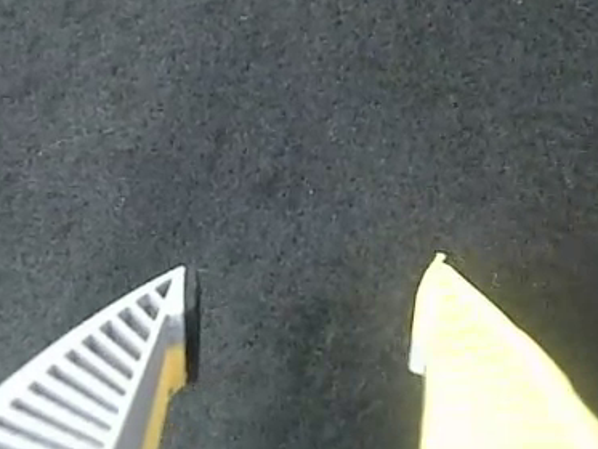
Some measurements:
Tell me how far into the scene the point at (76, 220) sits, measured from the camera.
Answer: 17.0 cm or so.
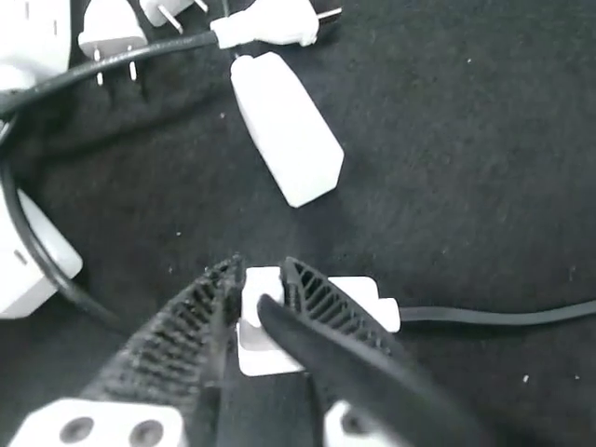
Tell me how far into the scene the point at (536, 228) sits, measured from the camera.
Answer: 16.0 cm or so.
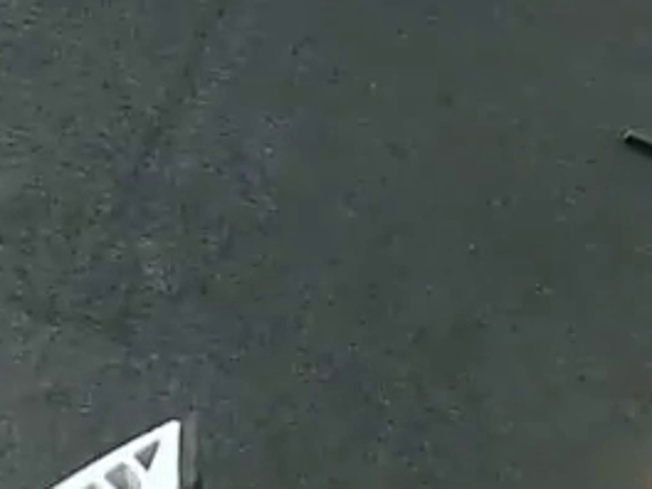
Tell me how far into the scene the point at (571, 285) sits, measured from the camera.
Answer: 30.7 cm or so.
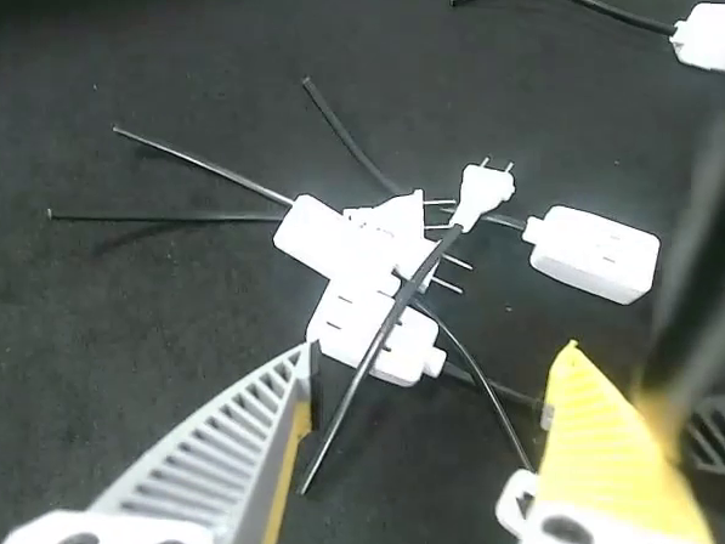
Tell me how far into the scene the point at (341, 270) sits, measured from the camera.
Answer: 23.3 cm or so.
